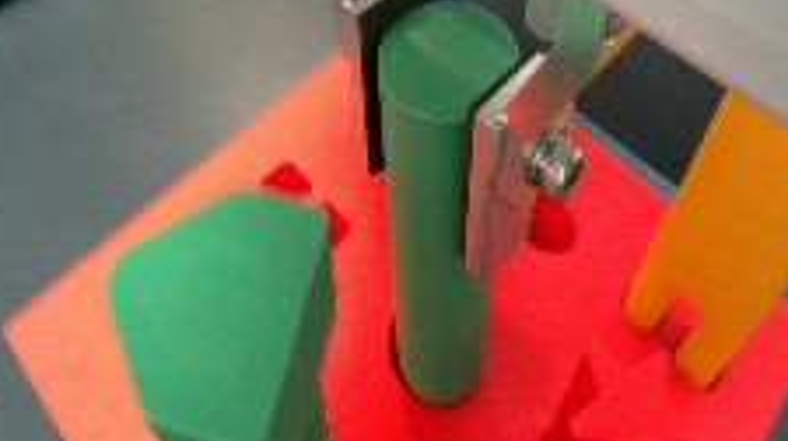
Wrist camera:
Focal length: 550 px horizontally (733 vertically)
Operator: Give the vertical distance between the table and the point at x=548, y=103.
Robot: Measured up from the table, the point at x=548, y=103 is at 15.4 cm.
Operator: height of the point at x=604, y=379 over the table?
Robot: Relative to the table, the height of the point at x=604, y=379 is 10.0 cm.
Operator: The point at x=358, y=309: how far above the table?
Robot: Relative to the table, the height of the point at x=358, y=309 is 4.9 cm.
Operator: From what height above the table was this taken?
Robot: The camera is 23.3 cm above the table.
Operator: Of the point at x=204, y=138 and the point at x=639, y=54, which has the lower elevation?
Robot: The one that's lower is the point at x=204, y=138.
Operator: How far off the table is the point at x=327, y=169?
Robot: The point at x=327, y=169 is 4.9 cm above the table.
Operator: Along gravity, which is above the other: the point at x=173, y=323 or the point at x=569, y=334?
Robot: Of the point at x=173, y=323 and the point at x=569, y=334, the point at x=173, y=323 is higher.
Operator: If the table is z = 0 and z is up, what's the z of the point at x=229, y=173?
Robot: Measured up from the table, the point at x=229, y=173 is at 4.9 cm.
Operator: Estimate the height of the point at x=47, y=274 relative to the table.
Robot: Relative to the table, the height of the point at x=47, y=274 is 0.0 cm.
